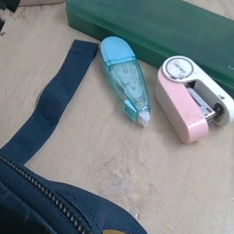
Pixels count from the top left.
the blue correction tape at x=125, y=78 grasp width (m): 0.028
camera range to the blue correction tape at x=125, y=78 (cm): 24.2
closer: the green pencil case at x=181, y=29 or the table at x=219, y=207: table
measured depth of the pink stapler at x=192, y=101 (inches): 8.5
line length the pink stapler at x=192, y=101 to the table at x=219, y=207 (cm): 7.6
